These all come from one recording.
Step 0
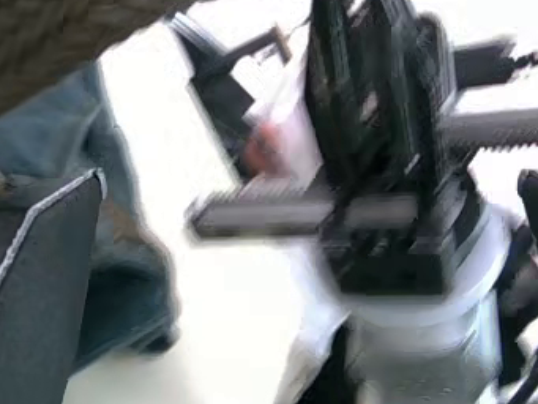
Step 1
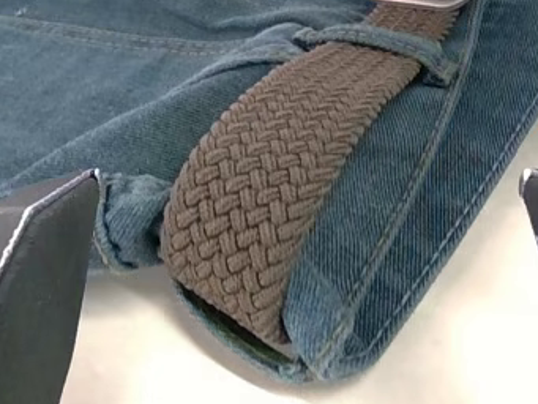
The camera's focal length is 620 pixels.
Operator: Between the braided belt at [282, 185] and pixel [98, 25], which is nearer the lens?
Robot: braided belt at [282, 185]
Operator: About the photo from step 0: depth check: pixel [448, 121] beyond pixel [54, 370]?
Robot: Yes
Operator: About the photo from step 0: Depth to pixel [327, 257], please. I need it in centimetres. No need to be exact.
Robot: 19
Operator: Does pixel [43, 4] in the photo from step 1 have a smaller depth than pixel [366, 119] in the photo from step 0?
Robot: No
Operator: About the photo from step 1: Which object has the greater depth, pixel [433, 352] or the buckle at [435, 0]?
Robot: buckle at [435, 0]
